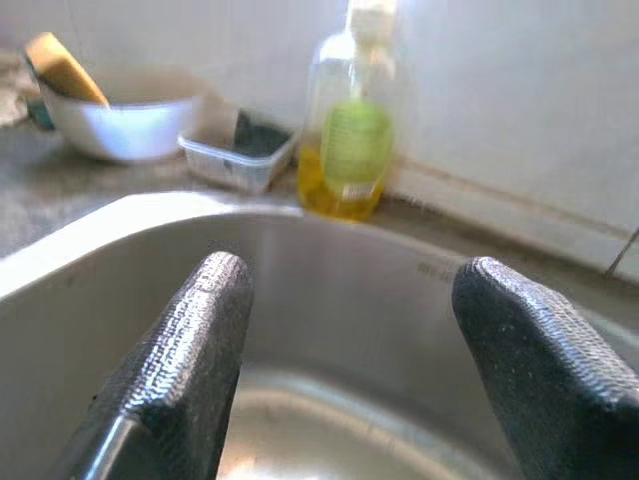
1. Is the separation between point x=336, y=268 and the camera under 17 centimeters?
no
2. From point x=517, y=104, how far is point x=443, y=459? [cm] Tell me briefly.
Going straight from point x=517, y=104 to point x=443, y=459 covers 31.2 centimeters.
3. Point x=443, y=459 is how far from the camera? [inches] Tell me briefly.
Relative to the camera, point x=443, y=459 sits at a depth of 14.6 inches.
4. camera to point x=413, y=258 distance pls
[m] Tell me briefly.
In camera coordinates, point x=413, y=258 has a depth of 0.322 meters.
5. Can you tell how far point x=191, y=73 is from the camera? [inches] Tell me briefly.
Seen from the camera, point x=191, y=73 lies at a depth of 15.9 inches.
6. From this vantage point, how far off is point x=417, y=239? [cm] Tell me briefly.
Along the camera's viewing axis, point x=417, y=239 is 32.5 centimeters out.
